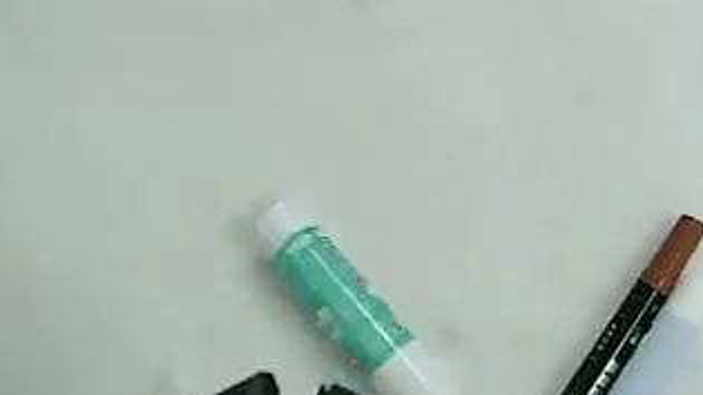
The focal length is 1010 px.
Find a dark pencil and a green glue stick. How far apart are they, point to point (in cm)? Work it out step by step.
Dark pencil: at (630, 322), depth ≈ 30.4 cm
Green glue stick: at (413, 382), depth ≈ 30.9 cm
Offset across the image ≈ 6.7 cm
Depth offset = 30.9 − 30.4 = 0.5 cm
Distance = √(offset across the image² + depth offset²) = √(6.7² + 0.5²) = 6.7 cm
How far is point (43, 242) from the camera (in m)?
0.34
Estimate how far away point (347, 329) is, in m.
0.31
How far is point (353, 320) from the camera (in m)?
0.31
